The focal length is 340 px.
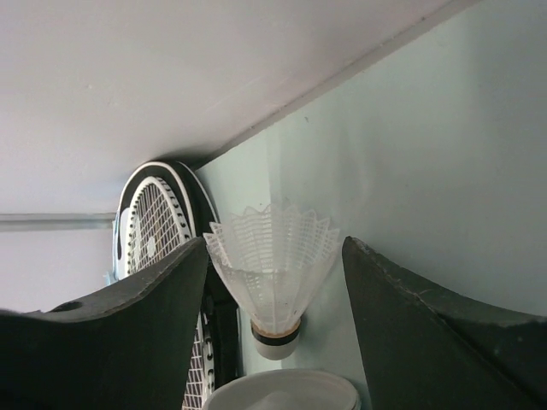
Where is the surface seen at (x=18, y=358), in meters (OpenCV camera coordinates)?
(-0.035, 0.021, 0.045)

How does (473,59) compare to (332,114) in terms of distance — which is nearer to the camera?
(473,59)

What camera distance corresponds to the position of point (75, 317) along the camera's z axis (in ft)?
0.207

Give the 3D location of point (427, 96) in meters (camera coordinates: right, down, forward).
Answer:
(0.058, -0.043, 0.128)

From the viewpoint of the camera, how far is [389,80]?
0.468 feet

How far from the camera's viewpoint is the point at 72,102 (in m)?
0.195

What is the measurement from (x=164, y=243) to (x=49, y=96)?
14.2 centimetres

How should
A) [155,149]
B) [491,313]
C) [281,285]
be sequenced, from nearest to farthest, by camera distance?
[491,313], [281,285], [155,149]

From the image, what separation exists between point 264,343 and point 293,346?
0.059 feet

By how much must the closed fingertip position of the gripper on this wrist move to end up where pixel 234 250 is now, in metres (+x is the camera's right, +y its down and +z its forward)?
(-0.020, 0.005, 0.017)

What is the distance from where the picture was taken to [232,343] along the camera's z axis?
23.0cm

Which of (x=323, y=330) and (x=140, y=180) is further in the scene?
(x=140, y=180)

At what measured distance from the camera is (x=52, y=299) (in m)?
0.636

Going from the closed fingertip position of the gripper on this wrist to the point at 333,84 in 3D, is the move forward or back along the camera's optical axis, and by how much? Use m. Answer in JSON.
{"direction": "forward", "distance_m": 0.031}

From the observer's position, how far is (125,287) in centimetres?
9.0

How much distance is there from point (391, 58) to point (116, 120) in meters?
0.179

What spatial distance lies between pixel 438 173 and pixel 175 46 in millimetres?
124

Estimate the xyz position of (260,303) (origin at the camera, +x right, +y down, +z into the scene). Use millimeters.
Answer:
(-8, 44, 151)

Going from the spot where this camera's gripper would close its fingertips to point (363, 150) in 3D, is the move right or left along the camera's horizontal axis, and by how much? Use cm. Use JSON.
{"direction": "right", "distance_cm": 4.1}

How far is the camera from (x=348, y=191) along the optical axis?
159 millimetres

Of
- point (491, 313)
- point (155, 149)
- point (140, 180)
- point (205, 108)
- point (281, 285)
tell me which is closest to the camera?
point (491, 313)

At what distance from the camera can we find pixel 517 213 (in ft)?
0.335

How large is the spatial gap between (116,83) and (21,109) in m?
0.072

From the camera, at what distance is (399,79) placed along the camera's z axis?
139 millimetres

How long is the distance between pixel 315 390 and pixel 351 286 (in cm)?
6.3

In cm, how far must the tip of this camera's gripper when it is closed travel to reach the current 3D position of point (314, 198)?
4.2

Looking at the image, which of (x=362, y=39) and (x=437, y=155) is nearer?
(x=437, y=155)
